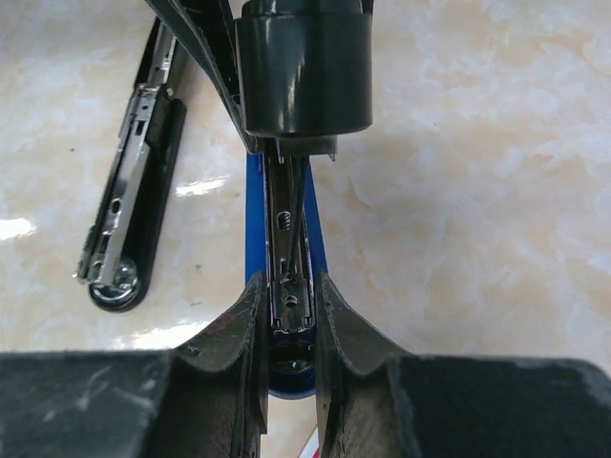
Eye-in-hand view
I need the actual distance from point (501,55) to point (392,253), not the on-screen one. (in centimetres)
They're about 17.6 centimetres apart.
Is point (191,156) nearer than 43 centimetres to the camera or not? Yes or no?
Yes
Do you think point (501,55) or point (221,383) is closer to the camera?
Point (221,383) is in front.
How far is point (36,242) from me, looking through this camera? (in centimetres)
Close to 25.0 centimetres.
